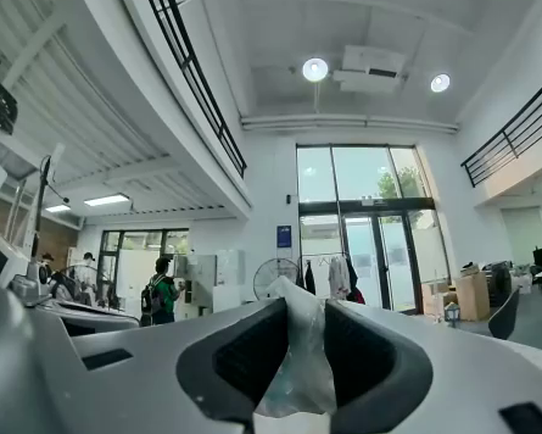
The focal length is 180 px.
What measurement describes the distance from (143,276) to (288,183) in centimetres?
440.4

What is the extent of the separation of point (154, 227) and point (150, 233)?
11.59 inches

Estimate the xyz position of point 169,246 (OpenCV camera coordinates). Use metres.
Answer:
(-2.580, 0.751, 4.542)

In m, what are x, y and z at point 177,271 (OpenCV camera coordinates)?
(-1.846, 1.042, 3.465)

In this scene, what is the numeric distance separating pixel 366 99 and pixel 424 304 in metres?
5.663

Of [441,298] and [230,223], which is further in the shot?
[230,223]

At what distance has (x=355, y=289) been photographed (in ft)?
10.001

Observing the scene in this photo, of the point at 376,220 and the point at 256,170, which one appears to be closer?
the point at 376,220

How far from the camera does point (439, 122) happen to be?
3620 millimetres

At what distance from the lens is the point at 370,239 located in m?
3.809

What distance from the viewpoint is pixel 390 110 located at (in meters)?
4.343

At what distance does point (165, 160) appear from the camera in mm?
2368

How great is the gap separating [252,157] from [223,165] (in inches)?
84.62

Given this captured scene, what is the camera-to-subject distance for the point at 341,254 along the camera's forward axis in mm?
3767

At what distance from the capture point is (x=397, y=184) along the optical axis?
4.075 m

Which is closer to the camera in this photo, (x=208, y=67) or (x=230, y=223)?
(x=208, y=67)

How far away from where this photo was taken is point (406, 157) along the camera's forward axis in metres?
4.304

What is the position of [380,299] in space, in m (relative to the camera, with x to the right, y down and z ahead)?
(2.312, 1.838, 3.357)

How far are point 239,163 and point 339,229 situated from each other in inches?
108.95

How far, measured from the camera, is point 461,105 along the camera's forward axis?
308.8 cm

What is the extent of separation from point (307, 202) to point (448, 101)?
212.60 inches
